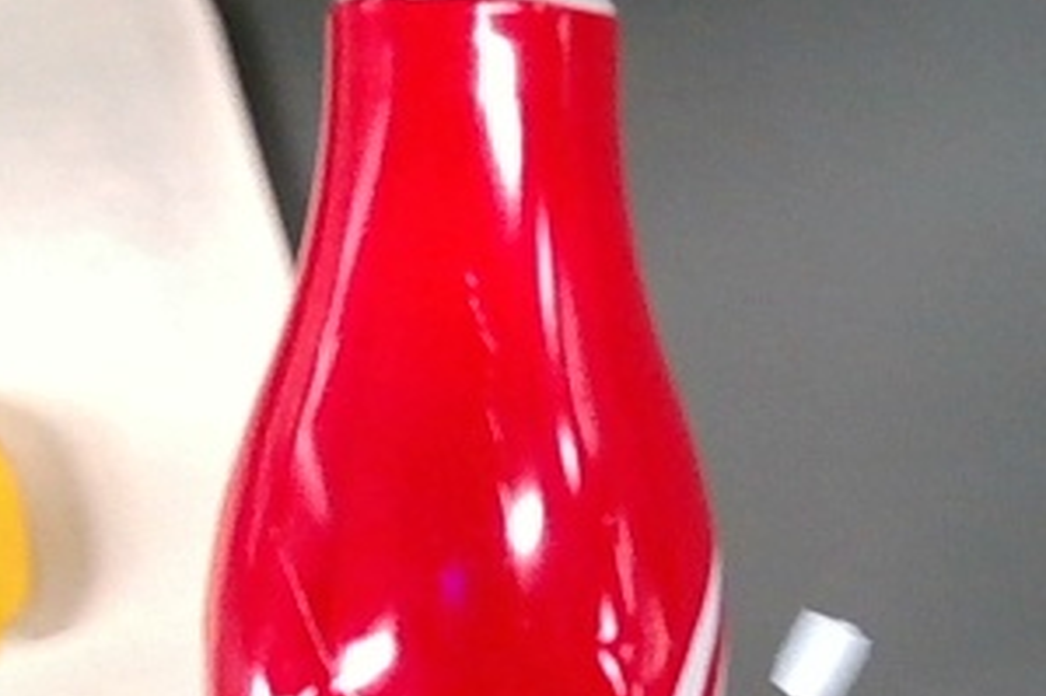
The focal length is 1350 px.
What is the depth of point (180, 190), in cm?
39.5
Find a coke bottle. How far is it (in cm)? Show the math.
Location: (470, 582)
Opposite edges: (229, 501), (704, 501)
Size in pixels = 704 - 229 = 475 px
True size ≈ 4.3 cm
Distance = focal length * true size / size in pixels = 1350 * 4.3 / 475 = 12.2 cm
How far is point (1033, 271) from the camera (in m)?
0.399
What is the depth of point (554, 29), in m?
0.114
